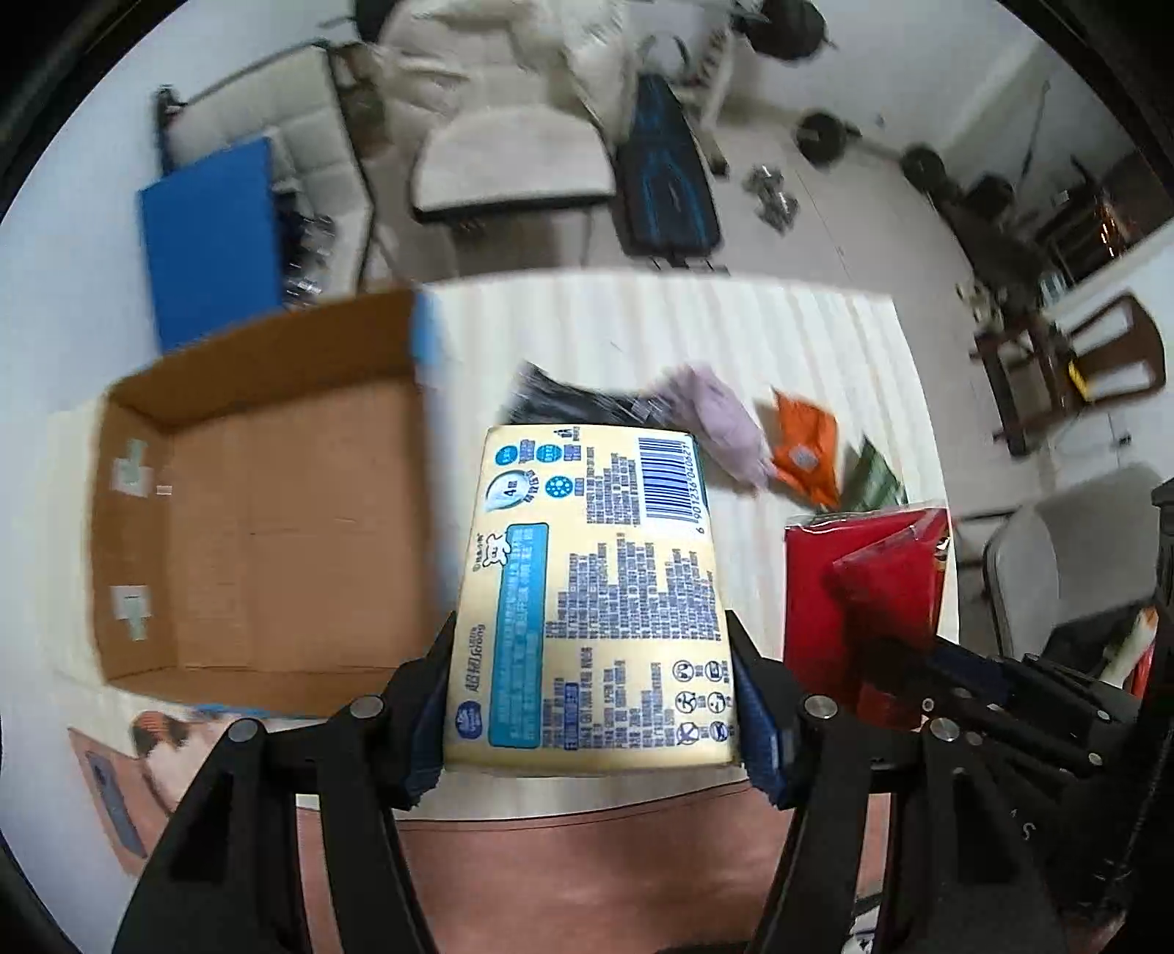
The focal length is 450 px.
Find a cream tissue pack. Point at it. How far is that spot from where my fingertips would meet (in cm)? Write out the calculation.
Where the fingertips would meet: at (590, 615), depth ~ 13.1 cm
Cream tissue pack: at (588, 643), depth ~ 8.1 cm
Ahead = object depth - fingertip depth = 8.1 - 13.1 = -5.0 cm
Right of the fingertips ~ 0.0 cm
Down from the fingertips ~ -0.7 cm
Straight-line distance = sqrt(ahead**2 + right**2 + down**2) = sqrt((-5.0)**2 + 0.0**2 + (-0.7)**2) = 5.0 cm
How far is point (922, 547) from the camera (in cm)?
16.0
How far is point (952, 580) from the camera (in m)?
0.381
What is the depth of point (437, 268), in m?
1.107
